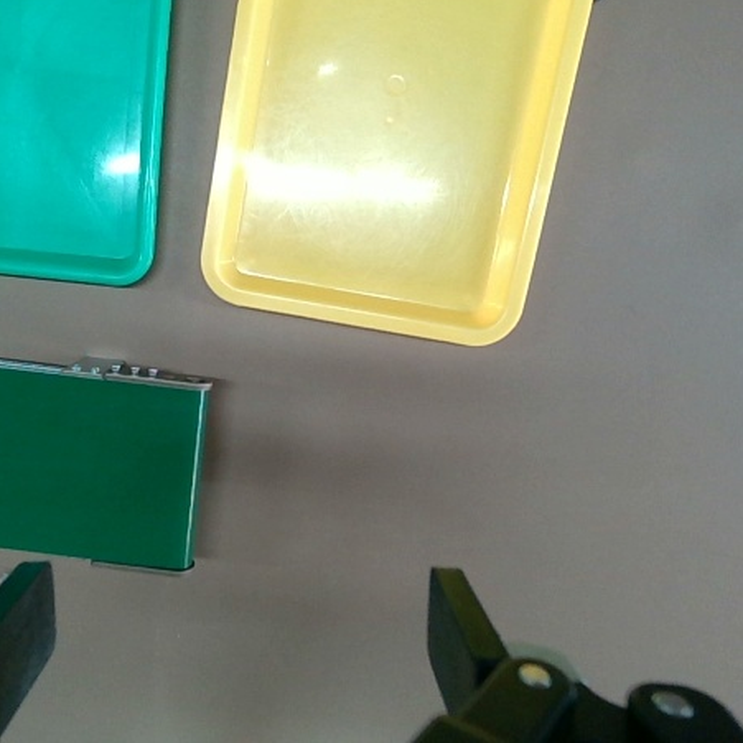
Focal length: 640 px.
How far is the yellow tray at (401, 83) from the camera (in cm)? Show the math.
Actual size ≈ 26.3 cm
Opposite edges: (225, 102), (558, 152)
Size in pixels = sqrt((558 - 225)^2 + (152 - 102)^2) = 337 px
Depth = focal length * actual size / size in pixels = 640 * 26.3 / 337 = 49.9 cm
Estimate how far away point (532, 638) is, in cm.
59.2
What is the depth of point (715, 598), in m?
0.582
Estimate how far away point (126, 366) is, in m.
0.538
